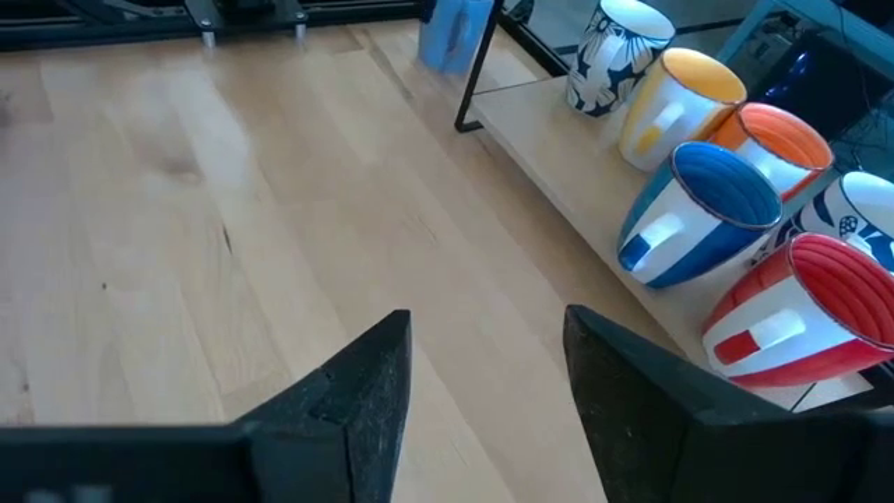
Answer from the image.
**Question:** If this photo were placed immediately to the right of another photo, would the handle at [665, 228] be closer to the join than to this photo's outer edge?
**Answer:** No.

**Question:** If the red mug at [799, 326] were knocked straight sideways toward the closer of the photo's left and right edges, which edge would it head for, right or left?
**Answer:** Right.

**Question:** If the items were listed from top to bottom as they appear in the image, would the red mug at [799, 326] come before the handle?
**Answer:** No.

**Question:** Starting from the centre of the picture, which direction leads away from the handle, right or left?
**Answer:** Left.

